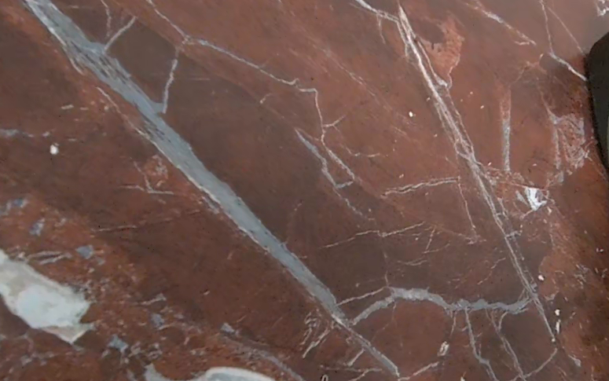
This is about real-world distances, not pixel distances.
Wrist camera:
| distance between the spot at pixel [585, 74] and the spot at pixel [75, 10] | 221mm. |
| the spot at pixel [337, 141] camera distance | 189mm. |
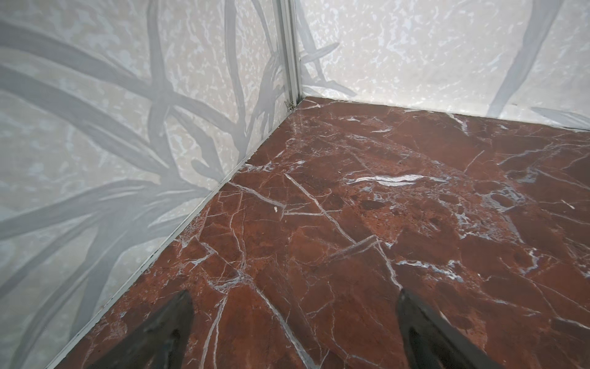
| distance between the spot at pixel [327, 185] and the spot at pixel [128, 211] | 268mm. |
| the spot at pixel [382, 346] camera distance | 166mm. |
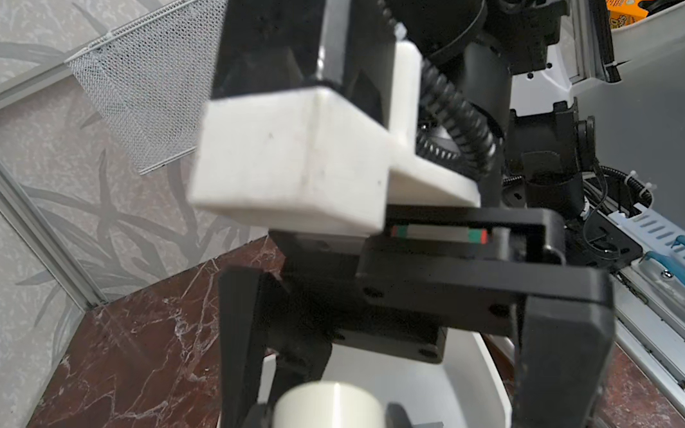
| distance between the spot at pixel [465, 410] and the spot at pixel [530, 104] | 278mm. |
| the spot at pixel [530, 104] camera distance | 430mm. |
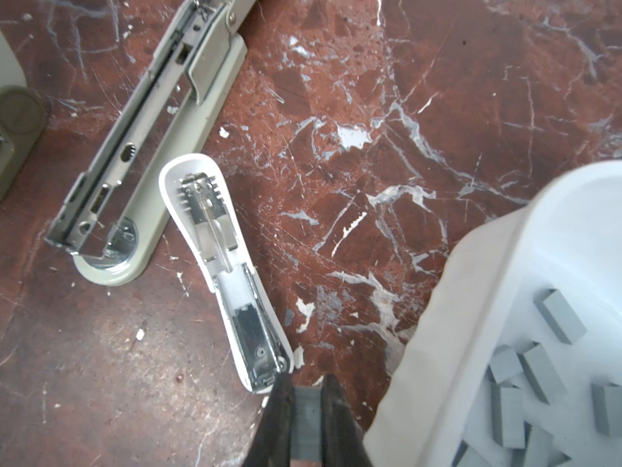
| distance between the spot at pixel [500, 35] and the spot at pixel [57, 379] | 329mm. |
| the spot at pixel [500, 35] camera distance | 185mm. |
